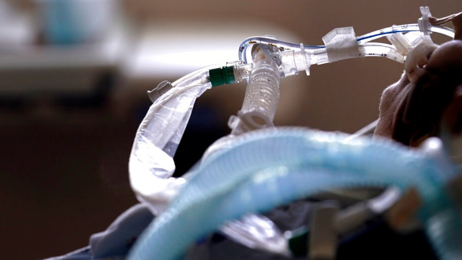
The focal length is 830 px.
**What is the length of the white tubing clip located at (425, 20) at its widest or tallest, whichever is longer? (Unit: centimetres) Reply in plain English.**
A ruler laid along the white tubing clip located at (425, 20) would read about 2.0 cm.

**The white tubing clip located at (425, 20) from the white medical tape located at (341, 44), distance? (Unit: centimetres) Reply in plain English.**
The straight-line distance between the white tubing clip located at (425, 20) and the white medical tape located at (341, 44) is 6.1 cm.

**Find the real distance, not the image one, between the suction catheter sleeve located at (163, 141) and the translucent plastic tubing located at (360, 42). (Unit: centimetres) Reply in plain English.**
The Euclidean distance from the suction catheter sleeve located at (163, 141) to the translucent plastic tubing located at (360, 42) measures 16.2 cm.

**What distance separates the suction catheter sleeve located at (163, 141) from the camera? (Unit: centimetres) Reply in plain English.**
From the viewpoint of this photo, the suction catheter sleeve located at (163, 141) is 57.2 cm away.

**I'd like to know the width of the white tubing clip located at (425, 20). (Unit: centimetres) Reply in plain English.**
The span of the white tubing clip located at (425, 20) from edge to edge is 0.8 cm.

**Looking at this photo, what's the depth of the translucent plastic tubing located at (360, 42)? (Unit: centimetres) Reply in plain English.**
The picture puts the translucent plastic tubing located at (360, 42) at a depth of 60.7 cm.

